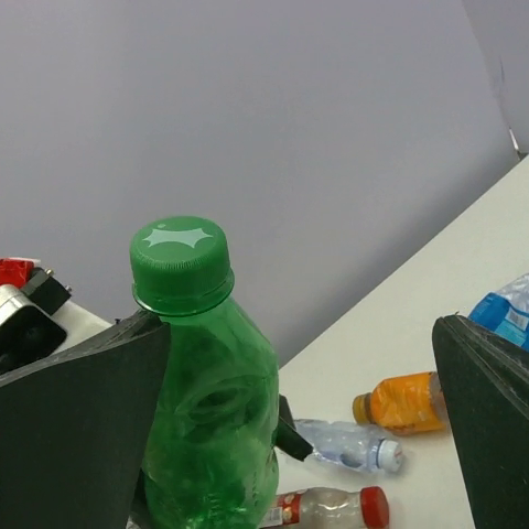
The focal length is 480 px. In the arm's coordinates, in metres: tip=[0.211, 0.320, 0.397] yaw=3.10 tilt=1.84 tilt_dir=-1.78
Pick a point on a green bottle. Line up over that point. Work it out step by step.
Green bottle: pixel (202, 386)
Where the gripper would land: below the picture
Error right in the picture ≈ -0.038 m
Error up in the picture ≈ -0.007 m (as if seen from straight overhead; perspective puts the point's pixel above the landing spot)
Picture right, in the arm's axes = (cos(yaw), sin(yaw)) = (cos(3.10), sin(3.10)) = (-0.999, 0.042)
Picture up, in the arm's axes = (-sin(yaw), cos(yaw)) = (-0.042, -0.999)
Move = error right × picture right + error up × picture up = -0.038 × (-0.999, 0.042) + (-0.007) × (-0.042, -0.999) = (0.038, 0.005) m
New position = tip + move = (0.211, 0.320) + (0.038, 0.005) = (0.249, 0.325) m
Distance to move = √(0.038² + 0.005²) = 0.038 m
Lined up before the move (within 0.02 m)? 0.038 ≥ 0.02, so no
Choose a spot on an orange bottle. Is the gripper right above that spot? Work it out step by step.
Orange bottle: pixel (403, 402)
Where the gripper would land: below the picture
Error right in the picture ≈ -0.067 m
Error up in the picture ≈ 0.262 m
Picture right, in the arm's axes = (cos(yaw), sin(yaw)) = (cos(3.10), sin(3.10)) = (-0.999, 0.042)
Picture up, in the arm's axes = (-sin(yaw), cos(yaw)) = (-0.042, -0.999)
Move = error right × picture right + error up × picture up = -0.067 × (-0.999, 0.042) + 0.262 × (-0.042, -0.999) = (0.056, -0.265) m
New position = tip + move = (0.211, 0.320) + (0.056, -0.265) = (0.267, 0.055) m
Distance to move = √(0.056² + (-0.265)²) = 0.271 m
Lined up (within 0.02 m)? 0.271 ≥ 0.02, so no
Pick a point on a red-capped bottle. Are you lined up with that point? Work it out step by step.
Red-capped bottle: pixel (332, 507)
Where the gripper would land: below the picture
Error right in the picture ≈ -0.171 m
Error up in the picture ≈ 0.176 m
Picture right, in the arm's axes = (cos(yaw), sin(yaw)) = (cos(3.10), sin(3.10)) = (-0.999, 0.042)
Picture up, in the arm's axes = (-sin(yaw), cos(yaw)) = (-0.042, -0.999)
Move = error right × picture right + error up × picture up = -0.171 × (-0.999, 0.042) + 0.176 × (-0.042, -0.999) = (0.163, -0.183) m
New position = tip + move = (0.211, 0.320) + (0.163, -0.183) = (0.374, 0.137) m
Distance to move = √(0.163² + (-0.183)²) = 0.245 m
Lined up (within 0.02 m)? 0.245 ≥ 0.02, so no
